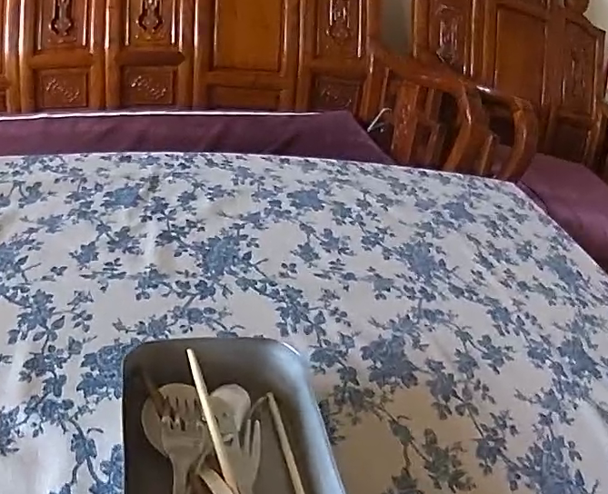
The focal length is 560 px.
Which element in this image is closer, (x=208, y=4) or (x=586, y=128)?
(x=208, y=4)

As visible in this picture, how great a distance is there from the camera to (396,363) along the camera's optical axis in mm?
480

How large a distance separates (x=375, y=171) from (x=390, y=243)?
23.6 centimetres

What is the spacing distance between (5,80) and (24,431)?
4.034 feet

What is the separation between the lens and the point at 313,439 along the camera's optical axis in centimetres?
34.4

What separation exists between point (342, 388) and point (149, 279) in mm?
211

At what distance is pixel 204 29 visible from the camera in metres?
1.363

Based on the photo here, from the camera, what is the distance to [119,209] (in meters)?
0.642

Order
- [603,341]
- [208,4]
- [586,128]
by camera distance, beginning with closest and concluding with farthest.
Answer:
[603,341]
[208,4]
[586,128]

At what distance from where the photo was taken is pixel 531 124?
1027mm

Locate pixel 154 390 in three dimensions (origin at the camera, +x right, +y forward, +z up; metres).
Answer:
(-0.100, 0.354, -0.095)

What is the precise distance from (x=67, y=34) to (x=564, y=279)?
1.245m

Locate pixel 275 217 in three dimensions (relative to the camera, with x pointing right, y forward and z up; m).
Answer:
(-0.033, 0.680, 0.036)

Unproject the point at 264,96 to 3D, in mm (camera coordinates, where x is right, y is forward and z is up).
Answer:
(-94, 1450, 401)

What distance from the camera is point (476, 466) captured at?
0.391 m

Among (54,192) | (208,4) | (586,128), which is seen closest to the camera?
(54,192)

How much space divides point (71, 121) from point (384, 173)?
783 millimetres

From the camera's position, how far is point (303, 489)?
33.5 centimetres

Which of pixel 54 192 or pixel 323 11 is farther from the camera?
pixel 323 11

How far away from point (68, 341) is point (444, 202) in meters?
0.584

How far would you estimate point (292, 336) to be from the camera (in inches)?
19.12

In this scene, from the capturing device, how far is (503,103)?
1.088 metres

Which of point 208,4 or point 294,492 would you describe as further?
point 208,4
